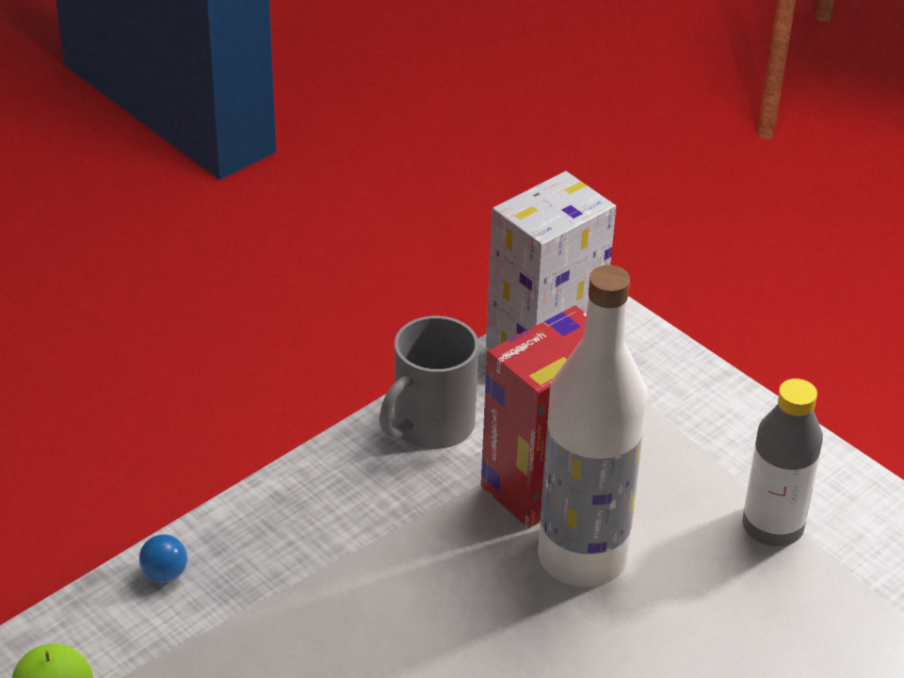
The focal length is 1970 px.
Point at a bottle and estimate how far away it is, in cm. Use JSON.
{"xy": [783, 467], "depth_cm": 161.1}
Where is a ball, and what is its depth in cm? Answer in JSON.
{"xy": [163, 558], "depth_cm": 160.4}
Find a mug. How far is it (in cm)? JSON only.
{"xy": [432, 394], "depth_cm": 171.1}
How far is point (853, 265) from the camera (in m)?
2.924
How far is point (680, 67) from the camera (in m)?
3.309
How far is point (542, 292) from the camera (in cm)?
175.3
